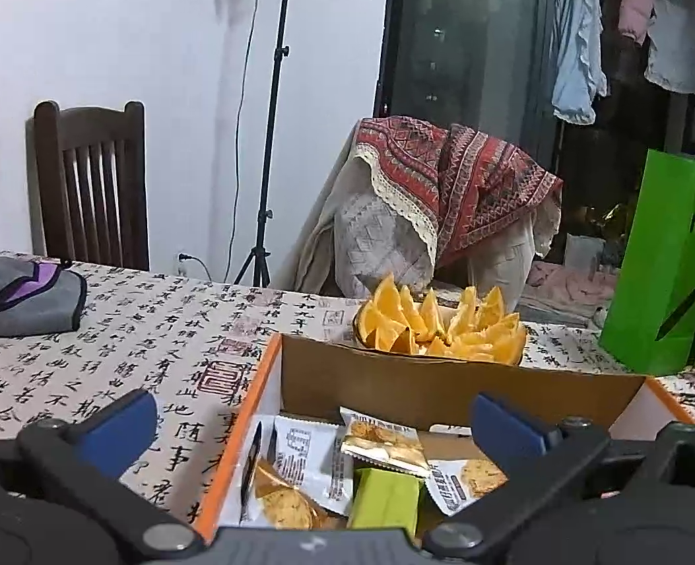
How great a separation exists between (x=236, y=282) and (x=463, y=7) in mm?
1427

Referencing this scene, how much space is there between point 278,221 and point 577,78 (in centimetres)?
173.1

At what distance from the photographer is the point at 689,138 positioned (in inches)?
101.58

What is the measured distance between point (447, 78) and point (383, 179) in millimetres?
995

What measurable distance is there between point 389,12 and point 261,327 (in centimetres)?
162.2

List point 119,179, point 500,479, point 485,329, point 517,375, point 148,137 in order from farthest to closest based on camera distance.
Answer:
point 148,137, point 119,179, point 485,329, point 517,375, point 500,479

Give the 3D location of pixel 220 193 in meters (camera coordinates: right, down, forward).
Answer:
(-0.469, -0.329, 1.767)

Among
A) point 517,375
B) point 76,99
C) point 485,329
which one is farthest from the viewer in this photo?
point 76,99

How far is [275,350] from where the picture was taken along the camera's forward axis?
13.54 inches

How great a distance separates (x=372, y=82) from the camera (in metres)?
1.736

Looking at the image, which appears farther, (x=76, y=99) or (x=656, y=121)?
(x=656, y=121)

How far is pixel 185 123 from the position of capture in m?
1.402

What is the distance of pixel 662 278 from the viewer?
50.2 cm

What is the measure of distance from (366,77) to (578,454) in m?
1.817

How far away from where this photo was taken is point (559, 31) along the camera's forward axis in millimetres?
2223

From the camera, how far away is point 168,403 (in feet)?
1.224

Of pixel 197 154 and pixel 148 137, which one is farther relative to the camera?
pixel 197 154

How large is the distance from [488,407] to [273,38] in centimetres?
165.8

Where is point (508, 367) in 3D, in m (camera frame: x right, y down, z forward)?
(0.126, 0.066, 0.368)

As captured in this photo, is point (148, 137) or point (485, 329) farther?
point (148, 137)

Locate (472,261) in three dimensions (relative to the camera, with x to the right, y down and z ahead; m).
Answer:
(0.318, -0.053, 1.227)

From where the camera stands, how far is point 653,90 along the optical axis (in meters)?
2.551

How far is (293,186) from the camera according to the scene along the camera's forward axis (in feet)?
5.654
